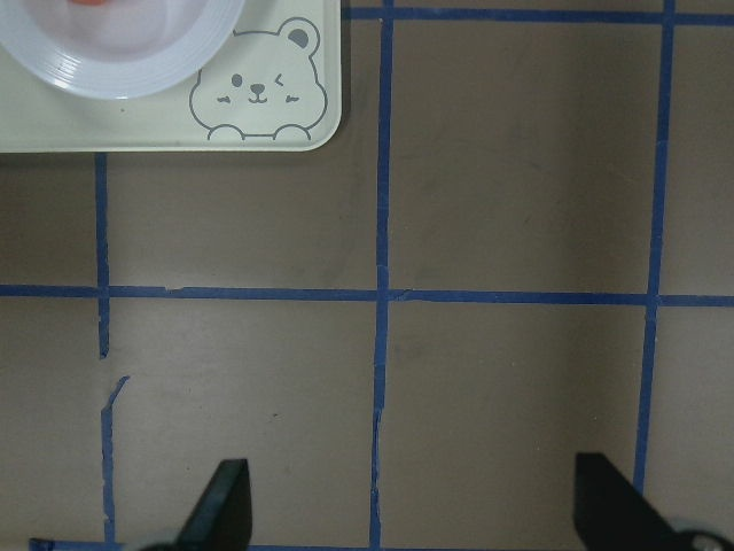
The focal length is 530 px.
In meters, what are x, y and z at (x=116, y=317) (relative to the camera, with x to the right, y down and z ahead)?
(-0.226, 0.040, 0.464)

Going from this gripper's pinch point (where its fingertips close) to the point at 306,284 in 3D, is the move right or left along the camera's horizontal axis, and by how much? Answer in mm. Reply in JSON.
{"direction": "left", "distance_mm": 70}

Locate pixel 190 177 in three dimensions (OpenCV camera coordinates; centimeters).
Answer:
(-15.8, -8.2, 45.9)

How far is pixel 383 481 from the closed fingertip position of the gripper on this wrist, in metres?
0.352

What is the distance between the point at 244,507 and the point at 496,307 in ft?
1.191

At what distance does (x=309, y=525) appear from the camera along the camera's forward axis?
0.488 m

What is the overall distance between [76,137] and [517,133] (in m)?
0.380

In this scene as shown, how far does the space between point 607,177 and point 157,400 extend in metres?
0.442

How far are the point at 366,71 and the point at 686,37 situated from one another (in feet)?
0.905

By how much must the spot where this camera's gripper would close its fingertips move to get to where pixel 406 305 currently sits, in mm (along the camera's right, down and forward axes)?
(18, -30, 312)

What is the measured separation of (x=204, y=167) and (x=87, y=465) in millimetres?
288

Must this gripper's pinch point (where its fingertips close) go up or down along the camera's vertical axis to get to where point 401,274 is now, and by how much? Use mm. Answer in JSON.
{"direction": "up", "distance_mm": 57}

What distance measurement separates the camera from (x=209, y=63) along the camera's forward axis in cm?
45.1

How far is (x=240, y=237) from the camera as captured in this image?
46.4cm

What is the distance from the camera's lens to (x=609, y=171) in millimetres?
462

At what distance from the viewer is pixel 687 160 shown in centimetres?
46.1

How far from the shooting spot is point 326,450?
482mm

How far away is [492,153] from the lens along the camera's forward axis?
46.0 centimetres

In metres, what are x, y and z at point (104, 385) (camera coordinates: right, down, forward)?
(-0.238, 0.100, 0.469)

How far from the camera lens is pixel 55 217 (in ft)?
1.504

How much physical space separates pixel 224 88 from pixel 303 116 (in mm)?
71

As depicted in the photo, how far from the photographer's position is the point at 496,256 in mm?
468
